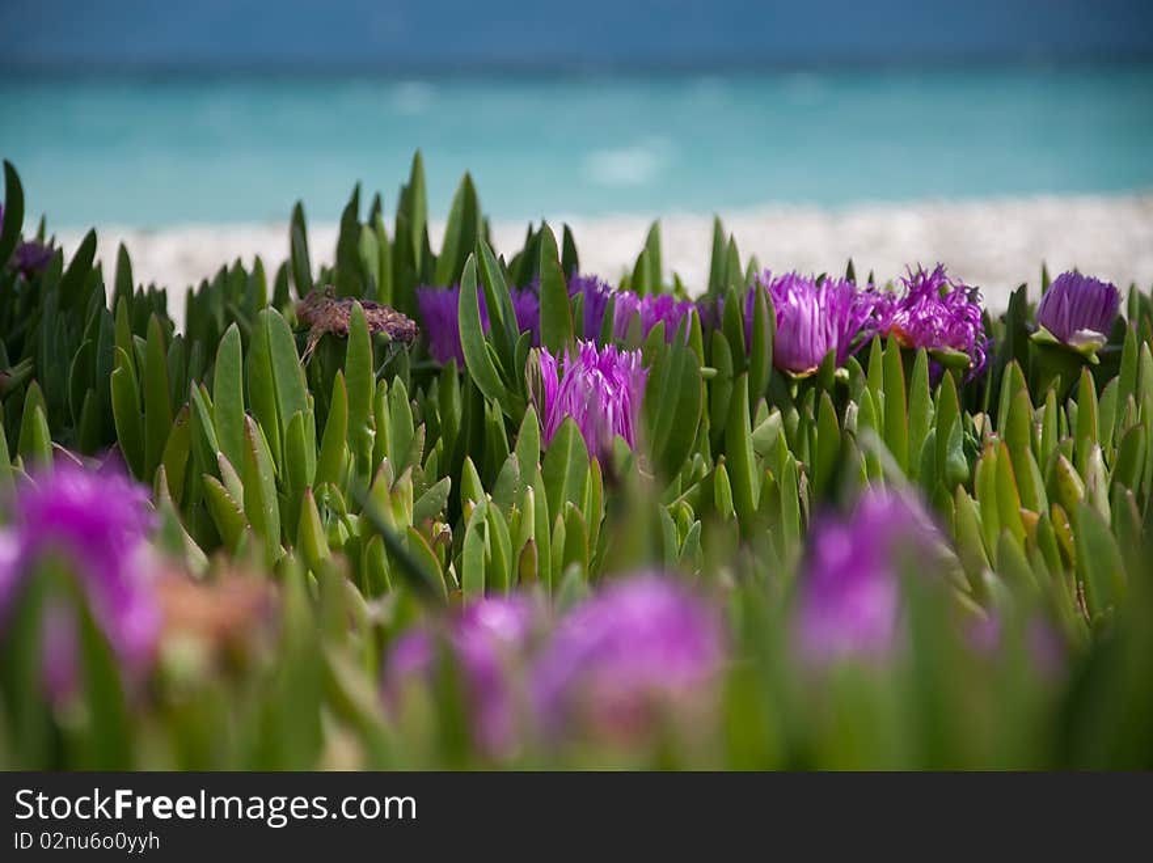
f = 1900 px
Query: What is the depth value of the purple flower at column 629, row 660, in mm? Format: JSON
Result: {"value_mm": 457}
Query: What is the depth value of the dried brown plant debris at column 340, row 314, in mm? Format: JSON
Result: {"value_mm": 876}
Query: What is the depth value of the surface at column 328, row 318, in mm? Format: JSON
Result: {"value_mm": 875}
Query: What is the depth value of the surface at column 768, row 734, in mm? Format: JSON
Result: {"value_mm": 465}
Query: What is the depth value of the surface at column 827, row 635, in mm? Format: JSON
Result: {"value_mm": 471}
Query: What is the depth value of the surface at column 913, row 680, in mm? Format: JSON
Result: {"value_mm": 458}
